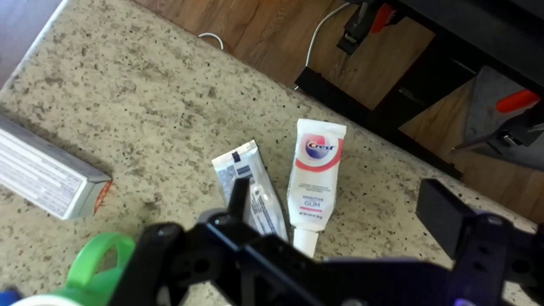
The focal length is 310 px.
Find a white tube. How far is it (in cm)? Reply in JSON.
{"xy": [320, 135], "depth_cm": 23.7}
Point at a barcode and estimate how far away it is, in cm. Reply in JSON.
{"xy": [240, 170], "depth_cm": 23.7}
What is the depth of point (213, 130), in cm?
24.7
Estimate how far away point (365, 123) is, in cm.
95.6
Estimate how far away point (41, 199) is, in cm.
22.1
